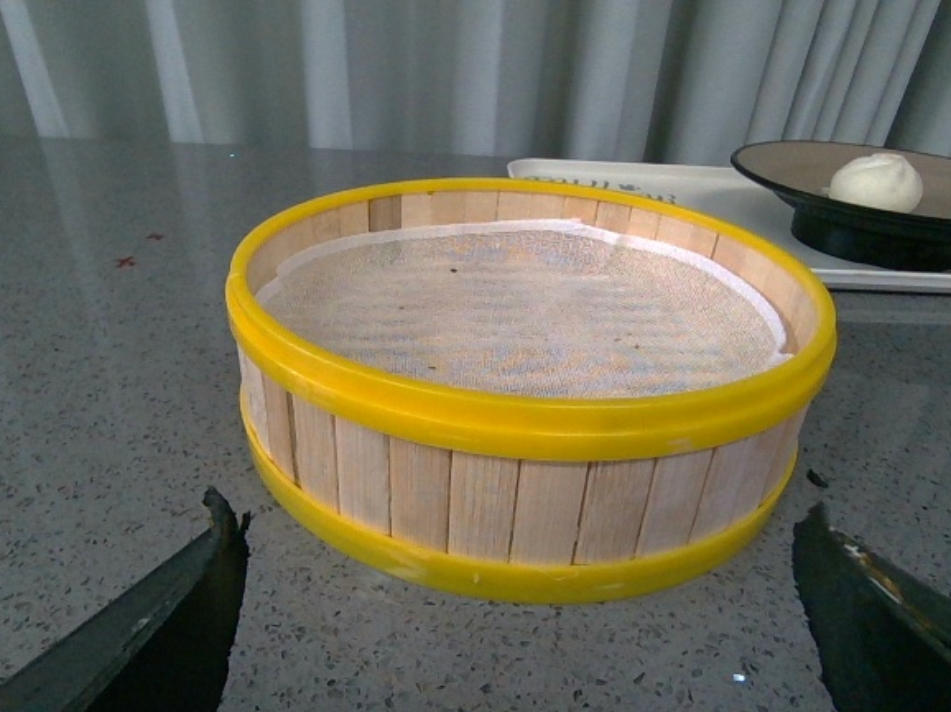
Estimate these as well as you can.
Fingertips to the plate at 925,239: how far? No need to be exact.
18 in
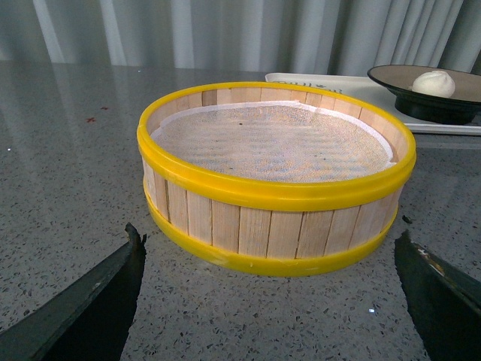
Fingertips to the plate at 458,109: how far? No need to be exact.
18 in
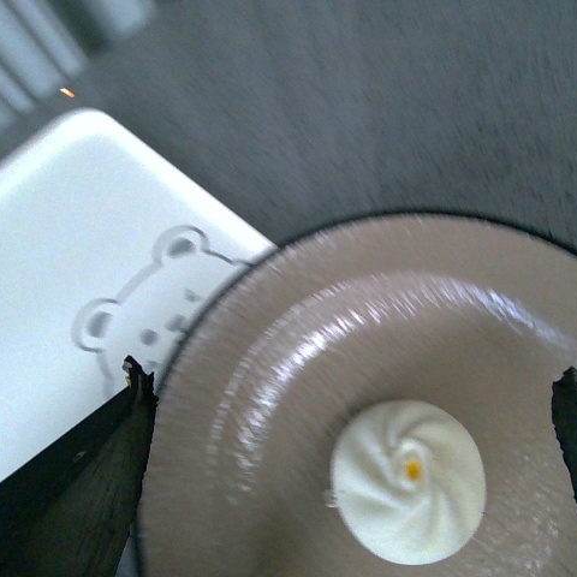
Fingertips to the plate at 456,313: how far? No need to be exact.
5 in
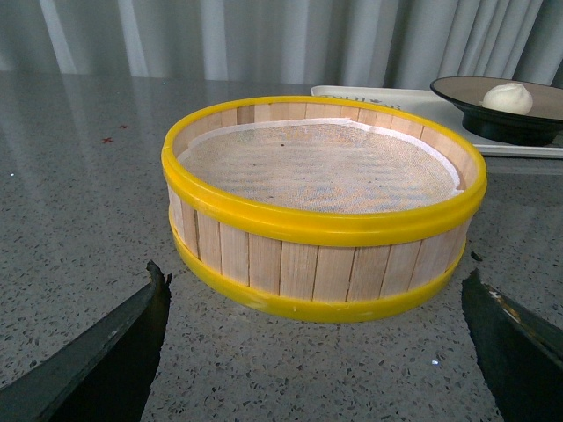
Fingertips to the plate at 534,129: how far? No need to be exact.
18 in
